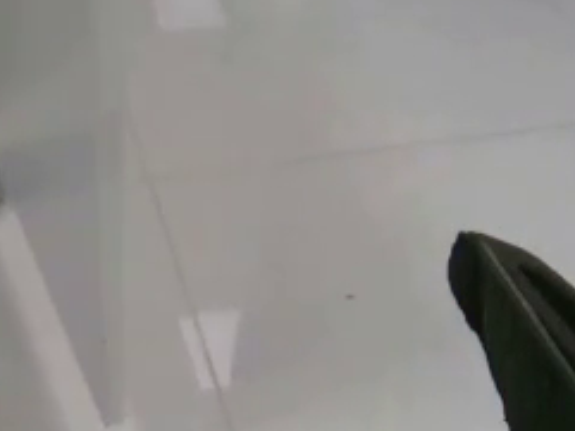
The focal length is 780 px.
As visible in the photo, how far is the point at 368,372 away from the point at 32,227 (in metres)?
0.40

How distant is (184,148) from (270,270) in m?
0.24

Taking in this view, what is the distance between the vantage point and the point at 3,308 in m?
0.87

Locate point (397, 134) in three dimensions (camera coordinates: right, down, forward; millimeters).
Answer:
(146, -113, 1188)

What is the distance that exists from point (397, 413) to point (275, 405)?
12.8cm

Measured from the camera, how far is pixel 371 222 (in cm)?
105.9

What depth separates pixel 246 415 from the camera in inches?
32.71

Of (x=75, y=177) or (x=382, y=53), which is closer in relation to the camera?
(x=75, y=177)

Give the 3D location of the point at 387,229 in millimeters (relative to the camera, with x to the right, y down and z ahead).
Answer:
(120, 21, 1053)

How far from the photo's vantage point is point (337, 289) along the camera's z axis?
3.194 feet

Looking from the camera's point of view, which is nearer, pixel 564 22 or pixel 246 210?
pixel 246 210

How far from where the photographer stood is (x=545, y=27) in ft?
4.68

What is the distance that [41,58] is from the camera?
0.53m

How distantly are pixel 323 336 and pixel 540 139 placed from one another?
49.7 cm

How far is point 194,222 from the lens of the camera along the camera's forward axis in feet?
3.32

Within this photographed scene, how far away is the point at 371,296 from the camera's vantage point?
3.191 ft

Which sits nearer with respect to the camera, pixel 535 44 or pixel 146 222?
pixel 146 222
